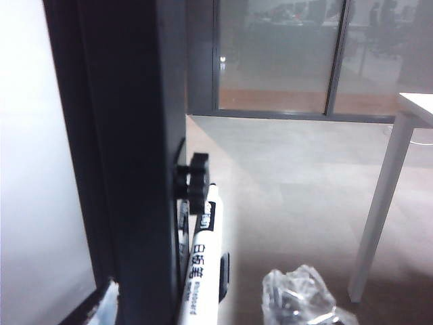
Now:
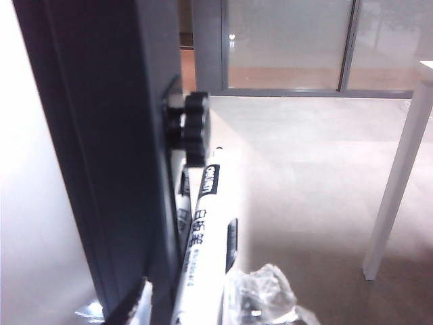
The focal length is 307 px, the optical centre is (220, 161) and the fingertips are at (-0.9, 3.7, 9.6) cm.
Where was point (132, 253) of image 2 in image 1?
[143, 284]
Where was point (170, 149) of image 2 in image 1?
[177, 198]
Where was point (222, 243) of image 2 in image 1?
[216, 276]
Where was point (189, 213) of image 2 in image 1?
[185, 246]
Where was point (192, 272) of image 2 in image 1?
[194, 302]
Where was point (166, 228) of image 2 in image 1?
[171, 262]
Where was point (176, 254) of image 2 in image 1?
[177, 283]
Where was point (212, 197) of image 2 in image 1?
[210, 233]
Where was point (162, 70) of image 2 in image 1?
[174, 134]
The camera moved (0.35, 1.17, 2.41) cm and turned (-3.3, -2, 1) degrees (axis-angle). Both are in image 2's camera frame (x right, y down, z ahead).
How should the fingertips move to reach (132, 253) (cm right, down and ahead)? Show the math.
Same point in image 1: (143, 284)
Lens distortion: small
With the camera's turn undone = (143, 284) rotated by (3.3, 2, -1) degrees = (158, 264)
Parallax in x = 158 - 132 = 26 px
Pixels from centre = 158 - 220 = -62 px
Depth = (focal length · move right - pixels from centre · move ahead) / parallax = (307 · 0.35 - (-62) · 2.41) / 26 = (107.45 - (-149.42)) / 26 = 256.87 / 26 = 9.9 cm
Right of the camera = (x - centre x) · depth / focal length = (132 - 220) · 9.9 / 307 = -2.8 cm
Down from the camera = (y - centre y) · depth / focal length = (253 - 161) · 9.9 / 307 = 3.0 cm
From the fingertips = (right, down, depth) - fingertips = (-2.8, 3.0, 9.9) - (-0.9, 3.7, 9.6) = (-1.9, -0.7, 0.3) cm
Would the fingertips close on that exact spot? maybe
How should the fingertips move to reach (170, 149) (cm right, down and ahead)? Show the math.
Same point in image 1: (177, 198)
Lens distortion: small
With the camera's turn undone = (177, 198) rotated by (3.3, 2, -1) degrees = (189, 181)
Parallax in y = 181 - 149 = 32 px
Pixels from centre = 181 - 161 = 20 px
Depth = (focal length · move down - pixels from centre · move ahead) / parallax = (307 · 1.17 - 20 · 2.41) / 32 = (359.19 - 48.2) / 32 = 310.99 / 32 = 9.7 cm
Right of the camera = (x - centre x) · depth / focal length = (170 - 220) · 9.7 / 307 = -1.6 cm
Down from the camera = (y - centre y) · depth / focal length = (149 - 161) · 9.7 / 307 = -0.4 cm
From the fingertips = (right, down, depth) - fingertips = (-1.6, -0.4, 9.7) - (-0.9, 3.7, 9.6) = (-0.7, -4.1, 0.1) cm
Would the fingertips close on that exact spot? no
